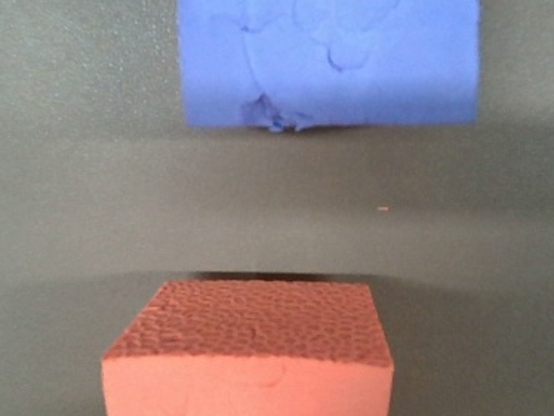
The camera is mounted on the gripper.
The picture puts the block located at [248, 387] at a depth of 11.7 cm.
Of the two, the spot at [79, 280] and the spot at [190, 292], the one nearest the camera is the spot at [190, 292].
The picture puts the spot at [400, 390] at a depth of 19.1 cm.
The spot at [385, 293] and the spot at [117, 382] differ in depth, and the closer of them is the spot at [117, 382].
